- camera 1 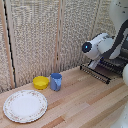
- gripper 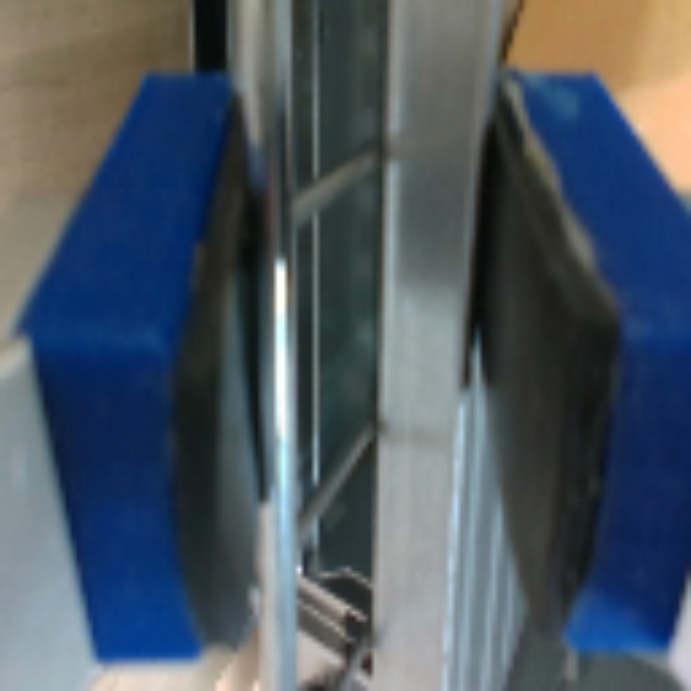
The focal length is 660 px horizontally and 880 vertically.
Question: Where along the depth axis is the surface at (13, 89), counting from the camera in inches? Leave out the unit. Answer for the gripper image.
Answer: 6.7

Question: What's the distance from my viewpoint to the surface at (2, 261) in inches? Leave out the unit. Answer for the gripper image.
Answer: 6.8

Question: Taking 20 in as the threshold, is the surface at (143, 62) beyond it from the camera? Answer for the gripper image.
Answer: No.

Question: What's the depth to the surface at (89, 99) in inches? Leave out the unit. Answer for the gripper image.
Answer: 7.4

